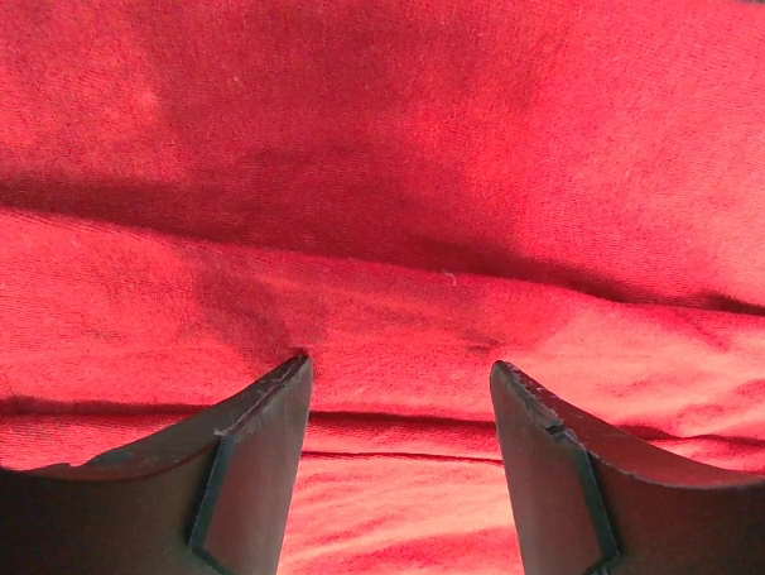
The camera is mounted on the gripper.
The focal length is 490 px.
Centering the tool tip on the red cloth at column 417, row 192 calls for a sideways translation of 5 millimetres right.
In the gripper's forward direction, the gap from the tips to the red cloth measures 16 millimetres.
